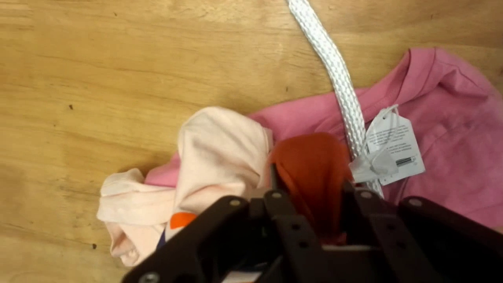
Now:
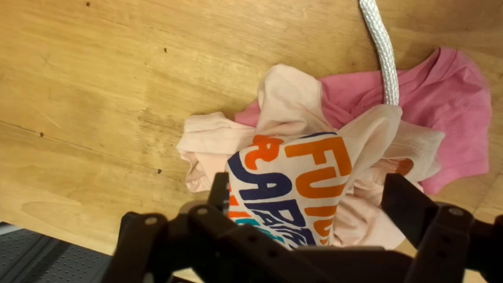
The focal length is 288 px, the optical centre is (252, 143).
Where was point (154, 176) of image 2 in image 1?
[90, 253]
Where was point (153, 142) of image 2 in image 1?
[81, 213]
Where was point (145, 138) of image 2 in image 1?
[72, 209]
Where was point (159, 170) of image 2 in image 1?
[94, 245]
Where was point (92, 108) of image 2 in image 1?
[13, 182]
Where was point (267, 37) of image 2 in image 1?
[176, 73]
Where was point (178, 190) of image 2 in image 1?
[119, 267]
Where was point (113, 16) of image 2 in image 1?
[14, 78]
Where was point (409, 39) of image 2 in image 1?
[356, 45]
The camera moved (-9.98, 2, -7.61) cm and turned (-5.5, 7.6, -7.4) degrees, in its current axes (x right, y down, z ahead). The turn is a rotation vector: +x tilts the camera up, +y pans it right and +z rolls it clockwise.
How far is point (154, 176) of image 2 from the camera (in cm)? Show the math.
Match in image 1: (90, 253)
Lens distortion: small
Corrected for the turn = (90, 253) rotated by (5.5, -7.6, 7.4) degrees = (29, 206)
Shift in x = 29 - 154 = -125 px
Pixels from centre = 29 - 252 = -223 px
Depth = (focal length · move right - pixels from centre · move ahead) / shift = (288 · (-9.98) - (-223) · (-7.61)) / (-125) = (-2874.24 - 1697.03) / (-125) = -4571.27 / (-125) = 36.6 cm
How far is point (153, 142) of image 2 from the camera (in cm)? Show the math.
Match in image 1: (81, 213)
Lens distortion: small
Corrected for the turn = (81, 213) rotated by (5.5, -7.6, 7.4) degrees = (21, 163)
Shift in x = 21 - 153 = -132 px
Pixels from centre = 21 - 252 = -231 px
Depth = (focal length · move right - pixels from centre · move ahead) / shift = (288 · (-9.98) - (-231) · (-7.61)) / (-132) = (-2874.24 - 1757.91) / (-132) = -4632.15 / (-132) = 35.1 cm
